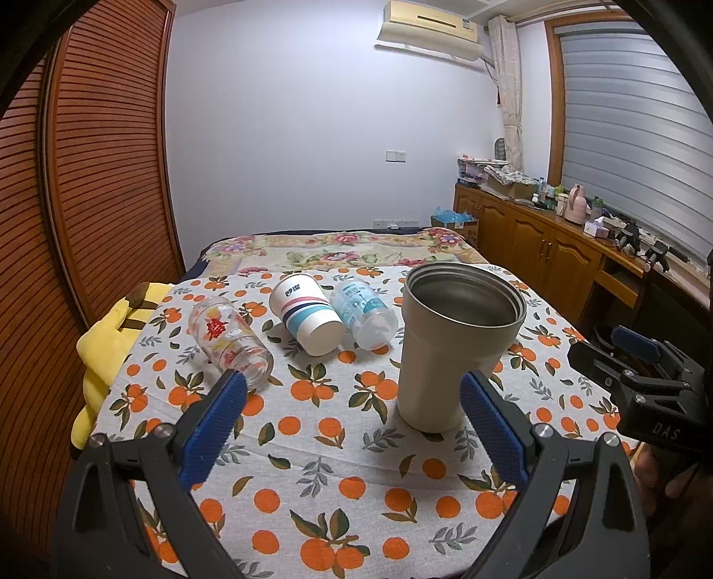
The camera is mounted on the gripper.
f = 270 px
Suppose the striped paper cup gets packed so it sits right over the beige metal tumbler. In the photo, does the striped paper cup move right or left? right
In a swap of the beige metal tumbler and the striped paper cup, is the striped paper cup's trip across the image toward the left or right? right
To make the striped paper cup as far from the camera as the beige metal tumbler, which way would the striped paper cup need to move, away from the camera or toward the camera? toward the camera
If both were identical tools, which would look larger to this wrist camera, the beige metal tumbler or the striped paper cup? the beige metal tumbler
